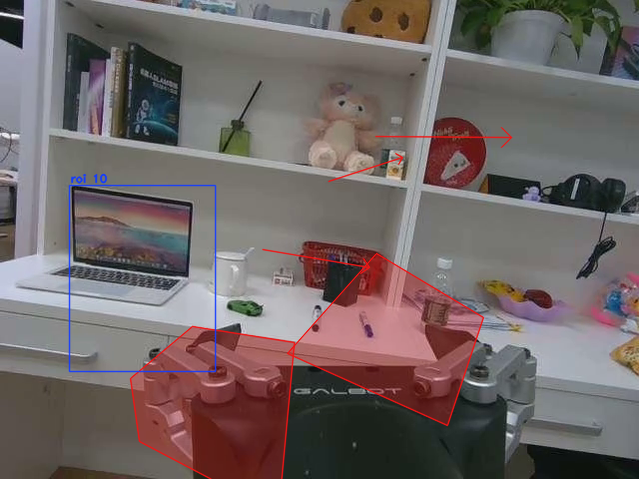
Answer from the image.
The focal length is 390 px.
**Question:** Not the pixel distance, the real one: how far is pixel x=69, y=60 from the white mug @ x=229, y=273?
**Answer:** 52.6 cm.

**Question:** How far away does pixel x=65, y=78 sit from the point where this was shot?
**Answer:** 75.7 cm.

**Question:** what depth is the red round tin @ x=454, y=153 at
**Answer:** 86.0 cm.

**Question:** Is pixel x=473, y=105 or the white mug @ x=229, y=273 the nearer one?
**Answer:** The white mug @ x=229, y=273.

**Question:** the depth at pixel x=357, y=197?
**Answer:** 91.7 cm.

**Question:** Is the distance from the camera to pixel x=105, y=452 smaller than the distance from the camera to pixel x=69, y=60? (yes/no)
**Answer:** No.

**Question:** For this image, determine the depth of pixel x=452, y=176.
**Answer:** 86.7 cm.

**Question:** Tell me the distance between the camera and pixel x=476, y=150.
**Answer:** 86.0 cm.

